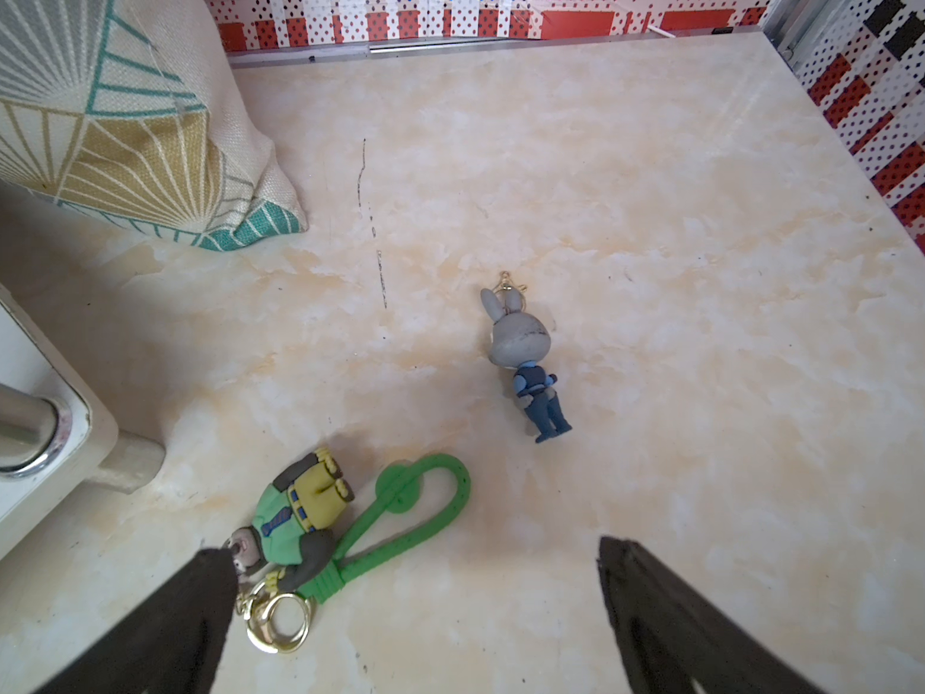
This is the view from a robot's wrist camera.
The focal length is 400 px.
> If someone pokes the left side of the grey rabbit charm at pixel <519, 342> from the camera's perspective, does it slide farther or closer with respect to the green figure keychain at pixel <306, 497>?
farther
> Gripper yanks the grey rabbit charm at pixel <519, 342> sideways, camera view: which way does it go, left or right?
left
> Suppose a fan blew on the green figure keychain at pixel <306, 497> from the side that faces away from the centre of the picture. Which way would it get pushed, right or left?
right
